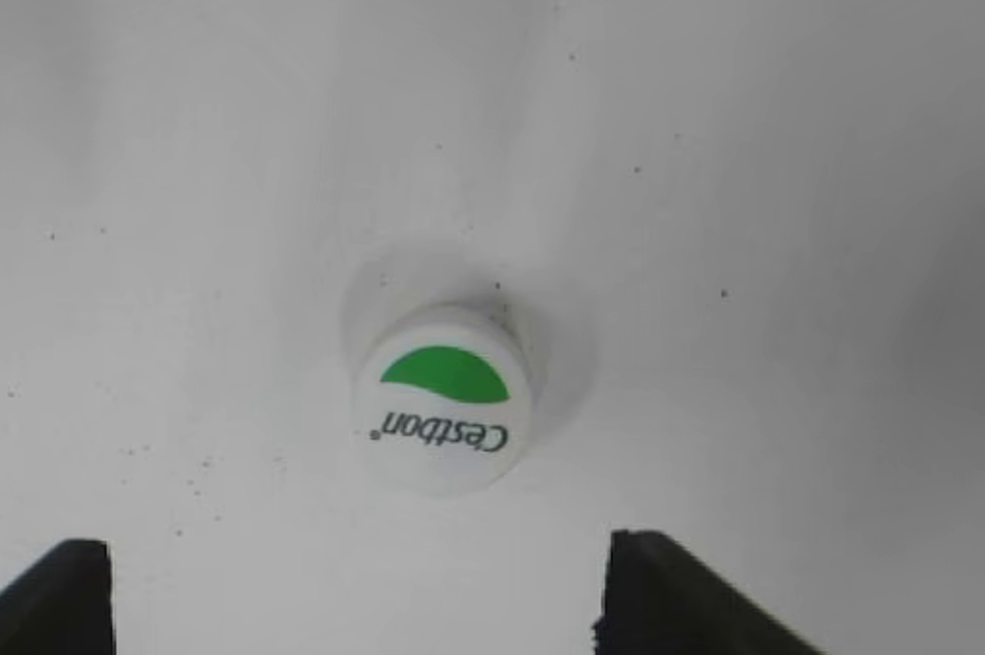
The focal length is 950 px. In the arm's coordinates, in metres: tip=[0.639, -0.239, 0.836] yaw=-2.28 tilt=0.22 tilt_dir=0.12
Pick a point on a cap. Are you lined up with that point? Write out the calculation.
Cap: at (443, 394)
Going straight down, the gripper lands at: (398, 482)
Offset right in the image ≈ 0.007 m
Offset up in the image ≈ 0.016 m
Image right, in the arm's axes = (cos(yaw), sin(yaw)) = (cos(-2.28), sin(-2.28)) = (-0.651, -0.759)
Image up, in the arm's axes = (-sin(yaw), cos(yaw)) = (0.759, -0.651)
Move = offset right × image right + offset up × image up = 0.007 × (-0.651, -0.759) + 0.016 × (0.759, -0.651) = (0.008, -0.016) m
Goal = tip + move = (0.639, -0.239) + (0.008, -0.016) = (0.647, -0.255) m
Distance to move = √(0.008² + (-0.016)²) = 0.018 m
Lined up (within 0.02 m)? 0.018 < 0.02, so yes
